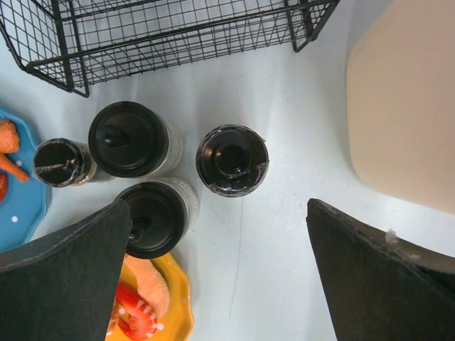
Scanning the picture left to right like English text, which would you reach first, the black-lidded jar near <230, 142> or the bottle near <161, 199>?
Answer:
The bottle.
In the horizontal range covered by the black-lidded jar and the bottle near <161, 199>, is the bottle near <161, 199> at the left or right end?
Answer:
Left.
